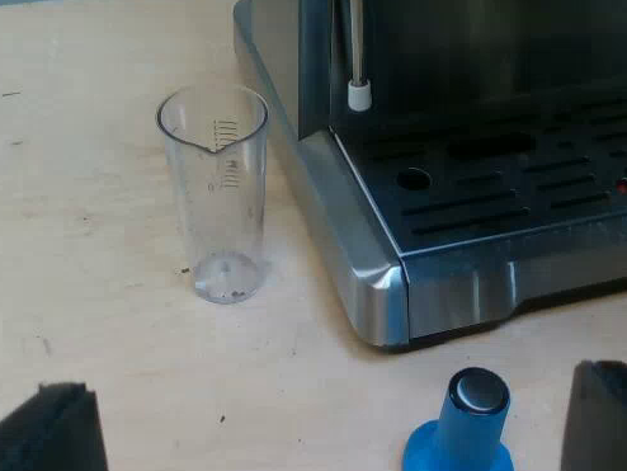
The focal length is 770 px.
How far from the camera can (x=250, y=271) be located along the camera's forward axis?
425 mm

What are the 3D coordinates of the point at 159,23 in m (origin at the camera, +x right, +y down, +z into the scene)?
(-0.130, -0.179, 0.660)

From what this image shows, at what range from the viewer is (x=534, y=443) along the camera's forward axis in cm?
36.9

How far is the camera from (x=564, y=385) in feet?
1.294

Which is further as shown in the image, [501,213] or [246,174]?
[501,213]

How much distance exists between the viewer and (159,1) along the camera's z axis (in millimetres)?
689

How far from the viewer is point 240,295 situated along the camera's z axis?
430 millimetres

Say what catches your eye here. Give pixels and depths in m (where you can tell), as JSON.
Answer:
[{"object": "boxy stainless-steel espresso machine", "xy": [390, 268], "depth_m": 0.375}, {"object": "pale wooden table", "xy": [53, 248], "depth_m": 0.460}, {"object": "clear plastic measuring glass", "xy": [213, 192]}, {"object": "blue tamper", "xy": [460, 452], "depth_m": 0.315}]

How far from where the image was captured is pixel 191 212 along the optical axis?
384 mm

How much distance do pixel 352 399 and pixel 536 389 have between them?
95mm

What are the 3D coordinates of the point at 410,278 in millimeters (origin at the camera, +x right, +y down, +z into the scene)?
(47, 21, 373)

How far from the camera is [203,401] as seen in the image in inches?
15.07

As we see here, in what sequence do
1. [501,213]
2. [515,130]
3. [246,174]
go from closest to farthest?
[246,174], [501,213], [515,130]

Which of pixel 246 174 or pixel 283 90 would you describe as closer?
pixel 246 174

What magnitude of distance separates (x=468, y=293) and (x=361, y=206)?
2.87 inches

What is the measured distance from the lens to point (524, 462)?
36.1cm

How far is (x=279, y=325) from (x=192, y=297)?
0.054 meters

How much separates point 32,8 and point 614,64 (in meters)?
0.477
